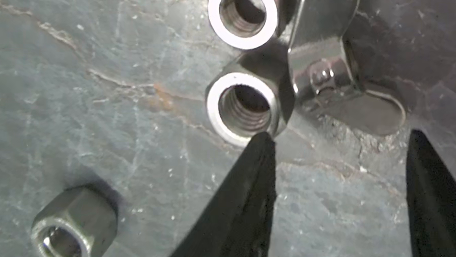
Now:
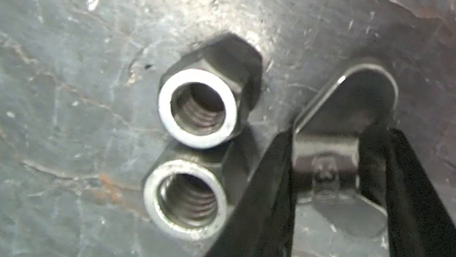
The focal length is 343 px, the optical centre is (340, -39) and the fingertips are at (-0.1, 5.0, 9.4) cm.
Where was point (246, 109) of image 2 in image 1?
[284, 20]
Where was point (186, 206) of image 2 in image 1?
[234, 114]
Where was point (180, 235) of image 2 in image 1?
[232, 141]
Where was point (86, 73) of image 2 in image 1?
out of view
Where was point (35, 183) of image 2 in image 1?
[99, 91]
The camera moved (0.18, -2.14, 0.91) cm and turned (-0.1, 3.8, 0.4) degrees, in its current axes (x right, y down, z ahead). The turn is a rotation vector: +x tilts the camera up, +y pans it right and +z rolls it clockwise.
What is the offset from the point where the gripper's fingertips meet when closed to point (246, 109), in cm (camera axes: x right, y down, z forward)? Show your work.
Match in image 1: (284, 20)
Lens distortion: small
Without the rotation = (284, 20) rotated by (0.1, -3.8, -0.4) degrees = (261, 21)
Parallax in y = 21 - 109 = -88 px
Pixels from centre = 21 - (-39) = 60 px
Depth = (focal length × move down - pixels from centre × move ahead) / parallax = (343 × (-2.14) - 60 × 0.91) / (-88) = (-734.02 - 54.6) / (-88) = -788.62 / (-88) = 9.0 cm
Right of the camera ≈ -2.5 cm
Down from the camera ≈ 3.6 cm
Offset = (right, down, depth) - fingertips = (-2.5, 3.6, 9.0) - (-0.1, 5.0, 9.4) = (-2.4, -1.4, -0.4) cm
Between the fingers? maybe
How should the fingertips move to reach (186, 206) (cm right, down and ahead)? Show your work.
Match in image 1: (234, 114)
Lens distortion: small
Without the rotation = (234, 114) rotated by (0.1, -3.8, -0.4) degrees = (210, 118)
Parallax in y = 118 - 206 = -88 px
Pixels from centre = 118 - (-39) = 157 px
Depth = (focal length × move down - pixels from centre × move ahead) / parallax = (343 × (-2.14) - 157 × 0.91) / (-88) = (-734.02 - 142.87) / (-88) = -876.89 / (-88) = 10.0 cm
Right of the camera ≈ -4.5 cm
Down from the camera ≈ 6.7 cm
Offset = (right, down, depth) - fingertips = (-4.5, 6.7, 10.0) - (-0.1, 5.0, 9.4) = (-4.4, 1.7, 0.6) cm
Between the fingers? maybe
